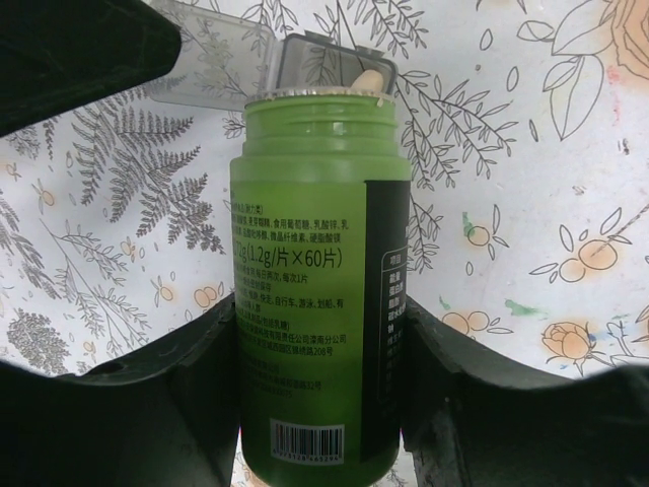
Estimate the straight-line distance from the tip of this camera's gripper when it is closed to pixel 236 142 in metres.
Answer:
0.079

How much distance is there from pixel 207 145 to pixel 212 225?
1.55 inches

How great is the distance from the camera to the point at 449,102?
14.0cm

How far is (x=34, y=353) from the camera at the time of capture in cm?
29.8

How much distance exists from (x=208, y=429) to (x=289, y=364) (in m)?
0.023

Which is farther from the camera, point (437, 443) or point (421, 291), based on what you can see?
point (421, 291)

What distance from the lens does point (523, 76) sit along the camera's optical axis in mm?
130

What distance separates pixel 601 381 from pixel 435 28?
0.128 m

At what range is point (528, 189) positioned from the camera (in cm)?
14.3

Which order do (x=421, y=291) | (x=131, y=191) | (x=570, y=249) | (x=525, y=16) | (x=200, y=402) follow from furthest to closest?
1. (x=131, y=191)
2. (x=421, y=291)
3. (x=570, y=249)
4. (x=525, y=16)
5. (x=200, y=402)

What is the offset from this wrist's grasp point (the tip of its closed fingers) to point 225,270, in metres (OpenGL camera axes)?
(-0.050, 0.007, -0.055)

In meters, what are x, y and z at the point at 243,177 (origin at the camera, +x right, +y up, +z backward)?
(-0.020, 0.017, -0.095)

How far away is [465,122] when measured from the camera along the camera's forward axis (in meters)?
0.141

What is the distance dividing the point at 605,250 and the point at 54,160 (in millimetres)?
264

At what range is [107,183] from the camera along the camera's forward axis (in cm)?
20.7

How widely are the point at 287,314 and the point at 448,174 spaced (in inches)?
3.57

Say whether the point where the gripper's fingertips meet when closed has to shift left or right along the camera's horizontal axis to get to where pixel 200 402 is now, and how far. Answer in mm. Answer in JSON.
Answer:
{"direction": "left", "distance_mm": 25}

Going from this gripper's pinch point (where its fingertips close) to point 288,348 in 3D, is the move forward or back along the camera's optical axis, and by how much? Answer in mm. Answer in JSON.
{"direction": "back", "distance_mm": 55}

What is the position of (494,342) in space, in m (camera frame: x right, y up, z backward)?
(0.073, -0.042, -0.172)

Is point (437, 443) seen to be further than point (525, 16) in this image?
No

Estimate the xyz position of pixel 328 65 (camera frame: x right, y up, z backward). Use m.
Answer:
(0.001, 0.067, -0.144)

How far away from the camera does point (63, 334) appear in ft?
0.904

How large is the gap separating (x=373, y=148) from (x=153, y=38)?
6.3 cm

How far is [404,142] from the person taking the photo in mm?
151

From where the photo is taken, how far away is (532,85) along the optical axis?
5.13 inches

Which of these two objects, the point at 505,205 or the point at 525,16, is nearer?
the point at 525,16

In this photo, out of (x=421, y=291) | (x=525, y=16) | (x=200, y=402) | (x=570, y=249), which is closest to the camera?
(x=200, y=402)
